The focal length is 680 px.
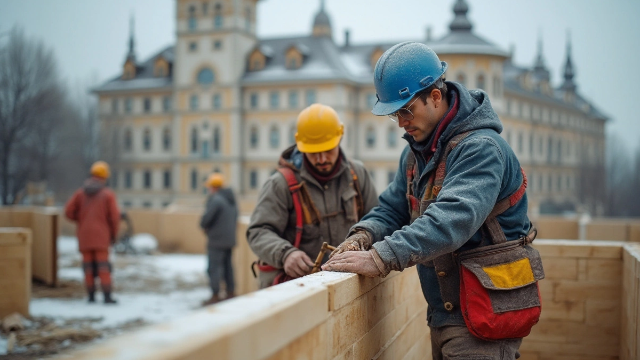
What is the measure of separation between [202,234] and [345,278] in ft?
60.9

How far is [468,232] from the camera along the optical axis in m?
3.05

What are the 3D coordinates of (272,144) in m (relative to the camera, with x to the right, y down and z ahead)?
(-4.21, -3.14, 60.95)

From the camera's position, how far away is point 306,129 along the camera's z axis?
491 cm

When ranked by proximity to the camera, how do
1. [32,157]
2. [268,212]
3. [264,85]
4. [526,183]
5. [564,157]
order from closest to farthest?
[526,183] → [268,212] → [32,157] → [264,85] → [564,157]

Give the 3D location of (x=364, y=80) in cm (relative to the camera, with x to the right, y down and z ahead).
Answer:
(395, -884, 6069)

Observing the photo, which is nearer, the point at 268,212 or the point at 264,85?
the point at 268,212

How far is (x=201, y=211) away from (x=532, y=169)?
50.0m

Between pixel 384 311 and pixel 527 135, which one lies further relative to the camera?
pixel 527 135

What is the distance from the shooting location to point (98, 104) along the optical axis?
6850 cm

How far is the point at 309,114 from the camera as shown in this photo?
5021 mm

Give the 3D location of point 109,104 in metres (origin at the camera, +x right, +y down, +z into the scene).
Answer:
(-21.00, -7.49, 67.94)

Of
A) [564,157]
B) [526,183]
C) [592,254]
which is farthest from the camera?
[564,157]

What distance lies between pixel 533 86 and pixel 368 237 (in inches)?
2904

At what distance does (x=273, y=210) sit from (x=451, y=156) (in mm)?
1884

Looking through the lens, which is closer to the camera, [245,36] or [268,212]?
[268,212]

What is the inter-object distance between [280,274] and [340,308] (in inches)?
72.2

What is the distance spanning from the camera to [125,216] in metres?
19.3

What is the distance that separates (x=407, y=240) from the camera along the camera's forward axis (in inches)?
121

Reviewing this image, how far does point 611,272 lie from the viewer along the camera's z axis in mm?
5686

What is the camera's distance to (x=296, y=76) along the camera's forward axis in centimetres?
5980

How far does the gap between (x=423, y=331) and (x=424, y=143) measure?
2140mm

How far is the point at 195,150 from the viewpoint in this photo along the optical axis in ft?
204
